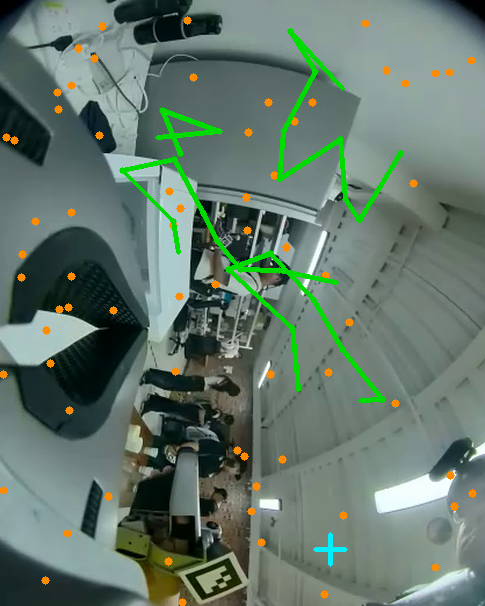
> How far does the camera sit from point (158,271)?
0.41 meters
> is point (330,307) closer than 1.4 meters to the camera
no
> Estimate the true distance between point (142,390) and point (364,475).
3.25 meters
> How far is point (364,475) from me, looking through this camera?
1.10 meters
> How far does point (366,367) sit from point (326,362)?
0.86 meters
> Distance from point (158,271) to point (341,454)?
2.57 meters
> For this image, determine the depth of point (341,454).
1.47 meters
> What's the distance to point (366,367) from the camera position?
1.75 meters
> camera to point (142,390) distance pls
2.34 meters
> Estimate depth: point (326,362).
2.58 meters
